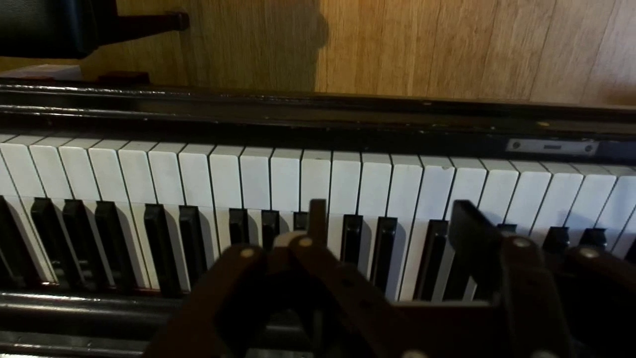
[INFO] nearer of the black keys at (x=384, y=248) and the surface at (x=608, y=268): the surface at (x=608, y=268)
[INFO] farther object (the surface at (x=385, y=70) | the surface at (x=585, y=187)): the surface at (x=385, y=70)
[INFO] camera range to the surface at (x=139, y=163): 28.4 cm
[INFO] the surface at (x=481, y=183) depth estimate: 27.6 cm
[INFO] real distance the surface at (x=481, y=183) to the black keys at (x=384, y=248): 9.2 cm
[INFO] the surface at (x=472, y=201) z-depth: 28.4 cm
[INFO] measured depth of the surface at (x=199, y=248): 31.4 cm
